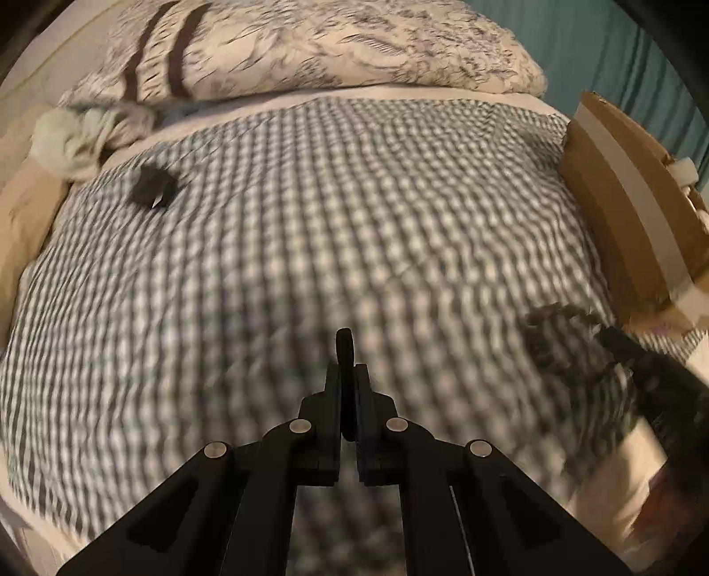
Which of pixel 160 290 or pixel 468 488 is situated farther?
pixel 160 290

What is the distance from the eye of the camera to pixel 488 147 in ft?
0.950

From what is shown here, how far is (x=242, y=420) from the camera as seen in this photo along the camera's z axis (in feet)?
0.485

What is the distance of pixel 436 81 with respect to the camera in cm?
39.6

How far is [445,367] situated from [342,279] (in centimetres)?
9.3

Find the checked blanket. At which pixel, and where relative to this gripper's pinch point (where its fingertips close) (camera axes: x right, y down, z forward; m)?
(310, 200), offset (-0.030, -0.128, 0.102)

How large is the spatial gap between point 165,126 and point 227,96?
0.586 feet

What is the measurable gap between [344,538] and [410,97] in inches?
22.62

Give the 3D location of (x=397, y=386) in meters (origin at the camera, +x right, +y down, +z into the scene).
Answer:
(0.032, 0.050, 0.158)

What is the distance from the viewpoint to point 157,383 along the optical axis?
0.513 ft

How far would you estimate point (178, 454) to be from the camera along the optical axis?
132mm

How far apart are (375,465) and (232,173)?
12.16 inches

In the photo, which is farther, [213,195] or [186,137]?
[186,137]

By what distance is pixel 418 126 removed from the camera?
308 mm

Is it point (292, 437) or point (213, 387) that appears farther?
point (213, 387)

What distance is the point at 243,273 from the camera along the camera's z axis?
19.8 centimetres

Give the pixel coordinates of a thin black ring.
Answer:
(344,350)

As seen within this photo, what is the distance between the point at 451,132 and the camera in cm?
30.3

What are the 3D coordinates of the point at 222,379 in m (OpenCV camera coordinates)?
(-0.080, 0.049, 0.161)
